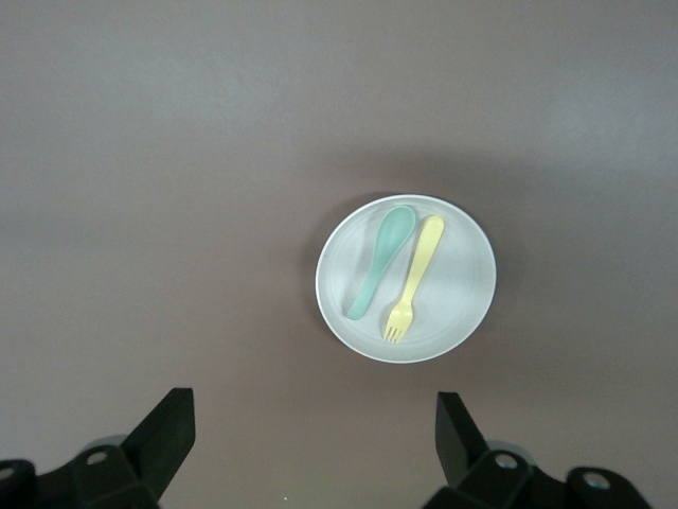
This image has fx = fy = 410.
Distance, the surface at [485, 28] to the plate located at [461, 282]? Around 27 cm.
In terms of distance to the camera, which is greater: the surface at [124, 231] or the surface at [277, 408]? The surface at [277, 408] is deeper.
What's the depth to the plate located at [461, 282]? Around 48 cm.
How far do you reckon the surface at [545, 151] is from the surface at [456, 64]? About 13 cm.
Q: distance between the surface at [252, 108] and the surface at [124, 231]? Roughly 20 cm in a straight line.
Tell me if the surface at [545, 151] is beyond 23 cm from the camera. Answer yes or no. Yes
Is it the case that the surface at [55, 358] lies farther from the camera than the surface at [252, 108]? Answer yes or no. Yes
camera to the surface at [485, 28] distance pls Close to 40 cm.
